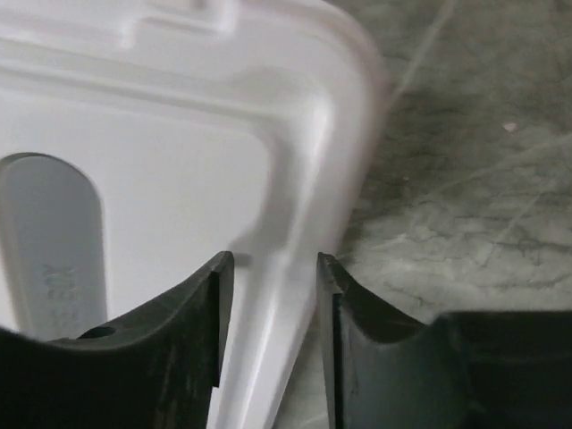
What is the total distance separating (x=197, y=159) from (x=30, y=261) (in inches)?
3.73

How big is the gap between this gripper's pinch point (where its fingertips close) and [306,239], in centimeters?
1.5

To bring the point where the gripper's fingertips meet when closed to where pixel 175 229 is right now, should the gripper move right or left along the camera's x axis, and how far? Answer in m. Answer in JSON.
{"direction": "left", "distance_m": 0.041}

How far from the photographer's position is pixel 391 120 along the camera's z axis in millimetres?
182

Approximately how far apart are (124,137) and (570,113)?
174mm

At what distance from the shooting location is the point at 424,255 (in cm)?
18.9

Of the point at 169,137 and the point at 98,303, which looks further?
the point at 98,303

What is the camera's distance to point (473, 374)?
3.3 cm

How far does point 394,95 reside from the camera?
0.179m

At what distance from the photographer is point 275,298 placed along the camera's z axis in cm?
16.9

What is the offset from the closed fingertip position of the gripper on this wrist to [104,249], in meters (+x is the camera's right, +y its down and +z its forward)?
(-0.075, -0.003, 0.019)

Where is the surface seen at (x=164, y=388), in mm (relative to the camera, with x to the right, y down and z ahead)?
(-22, 31, 70)

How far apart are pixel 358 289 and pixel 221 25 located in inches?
3.53

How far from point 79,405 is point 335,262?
9.4cm

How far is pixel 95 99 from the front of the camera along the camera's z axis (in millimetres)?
141

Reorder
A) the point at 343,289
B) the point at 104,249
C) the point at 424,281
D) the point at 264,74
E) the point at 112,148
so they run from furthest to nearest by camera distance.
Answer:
the point at 424,281 > the point at 104,249 > the point at 112,148 > the point at 264,74 > the point at 343,289

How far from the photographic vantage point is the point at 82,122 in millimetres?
145

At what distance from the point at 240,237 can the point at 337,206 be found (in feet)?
0.135

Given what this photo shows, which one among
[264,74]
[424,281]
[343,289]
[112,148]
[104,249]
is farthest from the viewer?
[424,281]

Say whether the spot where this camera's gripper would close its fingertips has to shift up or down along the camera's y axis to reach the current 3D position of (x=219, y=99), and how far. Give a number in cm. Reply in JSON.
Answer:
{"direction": "up", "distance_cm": 5.7}

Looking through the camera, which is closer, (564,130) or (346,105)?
(346,105)

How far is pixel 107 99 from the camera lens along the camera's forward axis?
0.141 metres

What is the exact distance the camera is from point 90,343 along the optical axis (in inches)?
2.54

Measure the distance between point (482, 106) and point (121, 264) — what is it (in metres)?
0.171

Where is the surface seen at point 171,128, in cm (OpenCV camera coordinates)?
(-4.2, -3.1, 14.0)

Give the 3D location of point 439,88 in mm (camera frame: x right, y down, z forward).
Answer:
(68, -56, 170)

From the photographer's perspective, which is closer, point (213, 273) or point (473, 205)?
point (213, 273)
